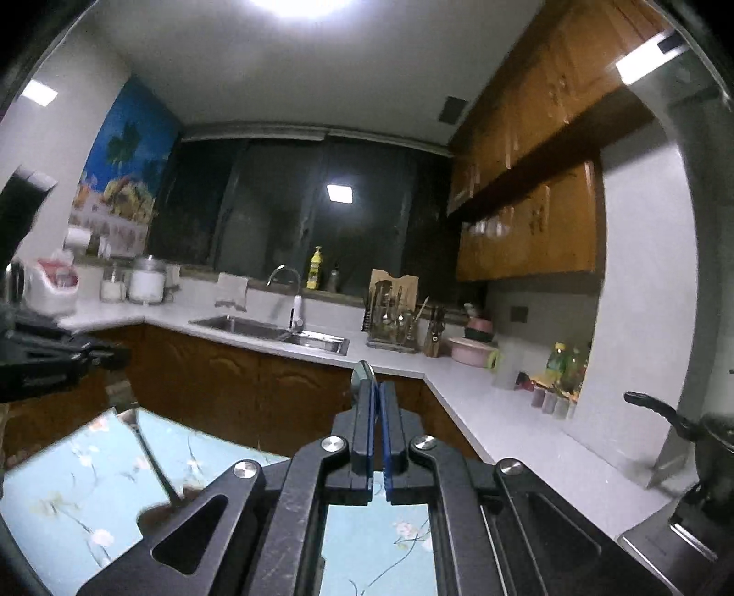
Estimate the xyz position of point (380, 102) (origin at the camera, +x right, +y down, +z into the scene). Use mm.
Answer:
(45, -1337, 1420)

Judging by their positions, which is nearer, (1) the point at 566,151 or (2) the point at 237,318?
(1) the point at 566,151

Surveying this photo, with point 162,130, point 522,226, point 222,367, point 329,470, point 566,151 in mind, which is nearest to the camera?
point 329,470

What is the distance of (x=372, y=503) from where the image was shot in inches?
15.12

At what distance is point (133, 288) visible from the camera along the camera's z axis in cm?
126.5

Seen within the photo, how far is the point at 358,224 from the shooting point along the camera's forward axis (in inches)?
72.86

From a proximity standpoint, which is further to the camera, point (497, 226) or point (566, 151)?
point (497, 226)

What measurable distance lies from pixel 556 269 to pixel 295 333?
1.307m

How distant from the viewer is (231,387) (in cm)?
114.4

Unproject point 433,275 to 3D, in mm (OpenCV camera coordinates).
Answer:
(406, -259, 1851)

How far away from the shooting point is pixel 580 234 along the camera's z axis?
657mm

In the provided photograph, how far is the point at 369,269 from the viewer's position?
1.830 meters

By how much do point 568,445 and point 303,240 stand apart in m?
1.818

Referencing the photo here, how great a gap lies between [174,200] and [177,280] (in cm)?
74.6

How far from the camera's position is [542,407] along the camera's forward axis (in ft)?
2.646

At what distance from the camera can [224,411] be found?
3.775 feet

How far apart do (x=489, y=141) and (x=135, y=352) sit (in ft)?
6.755
